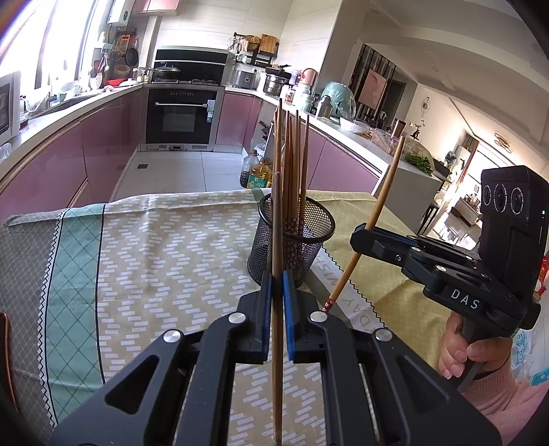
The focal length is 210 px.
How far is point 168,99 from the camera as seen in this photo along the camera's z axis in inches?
66.70

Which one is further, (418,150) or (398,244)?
(418,150)

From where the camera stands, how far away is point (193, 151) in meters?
2.204

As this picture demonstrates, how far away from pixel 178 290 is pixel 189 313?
0.032 meters

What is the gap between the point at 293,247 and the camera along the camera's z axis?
0.211 meters

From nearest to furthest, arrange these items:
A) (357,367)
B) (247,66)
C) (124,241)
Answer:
(357,367) → (124,241) → (247,66)

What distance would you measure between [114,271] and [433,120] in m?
5.833

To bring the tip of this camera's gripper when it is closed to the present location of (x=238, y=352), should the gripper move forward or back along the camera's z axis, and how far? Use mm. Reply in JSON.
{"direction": "back", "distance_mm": 64}

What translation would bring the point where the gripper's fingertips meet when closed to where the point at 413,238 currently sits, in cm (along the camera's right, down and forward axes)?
(11.2, -2.2, 1.5)

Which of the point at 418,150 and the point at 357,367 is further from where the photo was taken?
the point at 418,150

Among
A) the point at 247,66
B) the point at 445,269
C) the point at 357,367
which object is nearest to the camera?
the point at 357,367

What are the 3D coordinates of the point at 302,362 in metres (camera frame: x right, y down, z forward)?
(0.010, 0.053, 0.067)

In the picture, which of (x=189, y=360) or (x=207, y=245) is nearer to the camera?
(x=189, y=360)

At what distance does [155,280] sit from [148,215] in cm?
11.1

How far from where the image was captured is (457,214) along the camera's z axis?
3.316 m

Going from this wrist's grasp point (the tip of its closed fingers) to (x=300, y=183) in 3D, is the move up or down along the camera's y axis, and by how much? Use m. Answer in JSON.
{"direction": "up", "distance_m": 0.085}

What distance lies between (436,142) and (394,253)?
6.065 m

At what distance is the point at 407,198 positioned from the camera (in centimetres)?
86.3

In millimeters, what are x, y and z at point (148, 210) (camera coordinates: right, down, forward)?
(-196, -18, 283)

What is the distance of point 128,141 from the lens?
4.933 ft

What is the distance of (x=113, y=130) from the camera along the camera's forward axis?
105.4 centimetres

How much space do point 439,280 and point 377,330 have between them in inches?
2.32

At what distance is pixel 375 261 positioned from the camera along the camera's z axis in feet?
1.158

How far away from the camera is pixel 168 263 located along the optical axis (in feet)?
0.795

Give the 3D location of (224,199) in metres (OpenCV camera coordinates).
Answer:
(-0.088, -0.039, 0.356)

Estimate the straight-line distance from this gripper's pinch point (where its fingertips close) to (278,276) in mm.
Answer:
13

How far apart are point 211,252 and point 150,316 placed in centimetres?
12.3
